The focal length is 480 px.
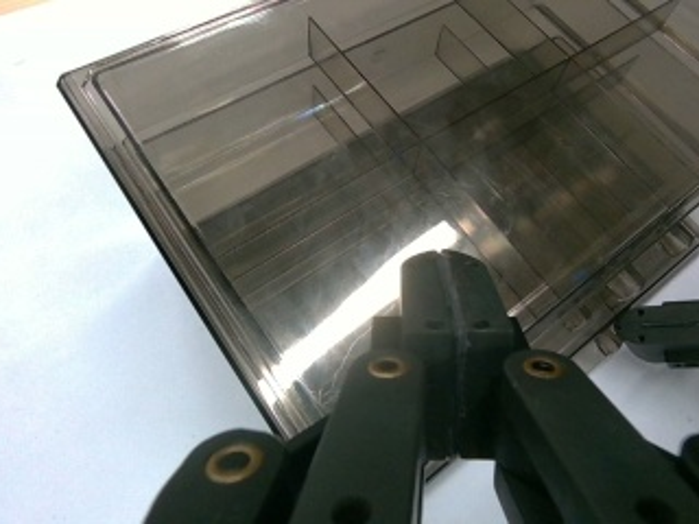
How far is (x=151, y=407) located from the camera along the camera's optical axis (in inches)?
7.87

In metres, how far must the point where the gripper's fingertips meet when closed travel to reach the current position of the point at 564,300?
0.035

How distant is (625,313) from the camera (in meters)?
0.196

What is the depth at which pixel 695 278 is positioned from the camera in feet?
0.760

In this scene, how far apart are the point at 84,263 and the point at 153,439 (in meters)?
0.086

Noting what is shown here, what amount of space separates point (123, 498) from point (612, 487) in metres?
0.191

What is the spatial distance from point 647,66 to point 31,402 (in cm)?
29.5

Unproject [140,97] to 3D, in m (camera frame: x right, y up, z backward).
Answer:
(-0.063, 0.051, -0.151)

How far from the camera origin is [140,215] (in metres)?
0.121

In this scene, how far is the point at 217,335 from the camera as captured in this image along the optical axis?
4.32 inches

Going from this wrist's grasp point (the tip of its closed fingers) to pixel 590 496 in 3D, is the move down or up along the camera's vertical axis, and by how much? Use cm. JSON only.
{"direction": "down", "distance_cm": 1.7}

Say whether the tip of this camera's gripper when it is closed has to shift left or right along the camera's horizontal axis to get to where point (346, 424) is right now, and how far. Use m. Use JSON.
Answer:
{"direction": "left", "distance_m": 0.021}

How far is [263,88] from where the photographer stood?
17.9 cm

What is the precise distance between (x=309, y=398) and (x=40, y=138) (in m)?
0.220

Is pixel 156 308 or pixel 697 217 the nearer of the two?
pixel 156 308

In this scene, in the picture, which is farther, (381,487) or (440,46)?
(440,46)

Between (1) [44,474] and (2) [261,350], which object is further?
(1) [44,474]

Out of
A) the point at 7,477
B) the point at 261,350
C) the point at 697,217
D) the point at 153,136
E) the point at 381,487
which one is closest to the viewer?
the point at 381,487

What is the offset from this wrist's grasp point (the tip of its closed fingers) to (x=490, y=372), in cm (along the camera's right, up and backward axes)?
(0.3, -1.1, 3.4)

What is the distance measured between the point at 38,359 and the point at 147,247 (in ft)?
0.202

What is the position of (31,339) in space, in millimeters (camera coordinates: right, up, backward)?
(-131, -32, -209)

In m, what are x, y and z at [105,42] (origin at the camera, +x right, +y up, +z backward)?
(-0.132, 0.120, -0.271)

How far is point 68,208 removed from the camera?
232 mm

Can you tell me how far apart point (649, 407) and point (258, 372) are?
19.2 cm

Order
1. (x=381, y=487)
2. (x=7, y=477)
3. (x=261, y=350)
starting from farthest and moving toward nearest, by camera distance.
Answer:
(x=7, y=477), (x=261, y=350), (x=381, y=487)

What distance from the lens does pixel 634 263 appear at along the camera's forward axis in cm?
13.7

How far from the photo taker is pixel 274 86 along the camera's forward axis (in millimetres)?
182
